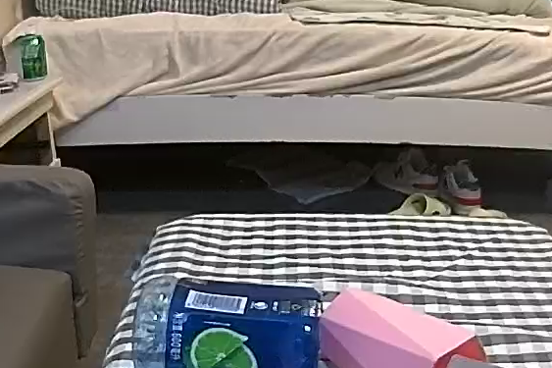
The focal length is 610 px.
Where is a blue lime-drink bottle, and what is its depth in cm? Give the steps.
Location: (203, 337)
Edge pixels: (134, 331), (319, 345)
Size in pixels = sqrt((319 - 134)**2 + (345 - 331)**2) = 186 px
Real size ~ 10.8 cm
Distance from the camera = focal length * real size / size in pixels = 610 * 10.8 / 186 = 35.4 cm
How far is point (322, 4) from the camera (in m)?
1.876
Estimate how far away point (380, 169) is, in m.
2.011
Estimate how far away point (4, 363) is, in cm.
71.2
